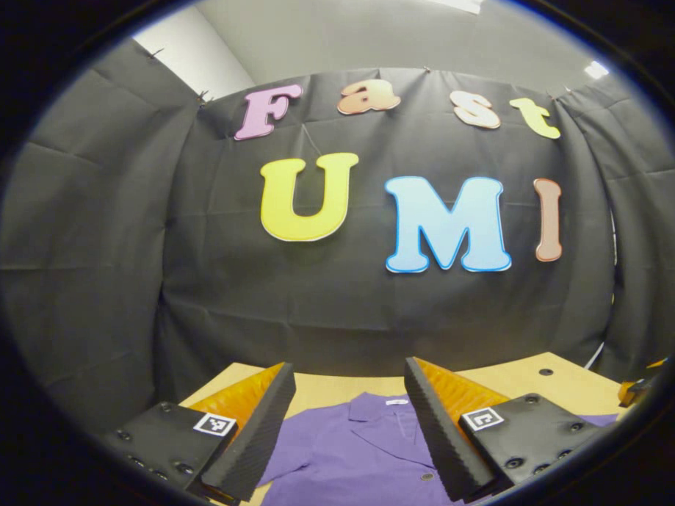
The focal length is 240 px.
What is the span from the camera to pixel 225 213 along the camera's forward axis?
83.6cm

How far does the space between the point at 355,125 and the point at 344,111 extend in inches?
5.03

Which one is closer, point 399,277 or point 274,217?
point 399,277

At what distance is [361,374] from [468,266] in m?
0.515

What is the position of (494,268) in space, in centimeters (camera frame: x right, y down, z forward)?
(48.0, 5.2, 60.4)

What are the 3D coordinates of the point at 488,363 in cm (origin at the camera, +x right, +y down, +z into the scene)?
(51.7, 43.4, 60.3)

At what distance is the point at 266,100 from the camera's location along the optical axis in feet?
2.986

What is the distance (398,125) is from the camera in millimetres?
741

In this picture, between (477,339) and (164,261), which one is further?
(164,261)

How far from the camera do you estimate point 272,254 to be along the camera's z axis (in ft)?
2.516

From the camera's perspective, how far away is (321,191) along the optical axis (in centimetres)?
77.5

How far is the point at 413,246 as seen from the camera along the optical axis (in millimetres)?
665

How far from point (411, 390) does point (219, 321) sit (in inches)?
33.68

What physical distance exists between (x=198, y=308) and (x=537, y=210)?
1.339m

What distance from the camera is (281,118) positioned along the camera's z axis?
87.1 centimetres

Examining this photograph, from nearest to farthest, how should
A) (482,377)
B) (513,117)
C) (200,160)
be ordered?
(482,377), (513,117), (200,160)

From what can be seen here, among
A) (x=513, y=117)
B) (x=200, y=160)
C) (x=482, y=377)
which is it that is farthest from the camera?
(x=200, y=160)

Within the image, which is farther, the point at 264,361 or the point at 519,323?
the point at 264,361

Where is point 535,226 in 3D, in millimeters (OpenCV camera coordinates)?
(668, -106, 581)

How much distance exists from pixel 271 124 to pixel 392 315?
101.1 cm

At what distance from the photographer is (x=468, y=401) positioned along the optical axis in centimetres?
7.5

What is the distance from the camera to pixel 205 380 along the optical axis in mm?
801

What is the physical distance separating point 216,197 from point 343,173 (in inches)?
20.93
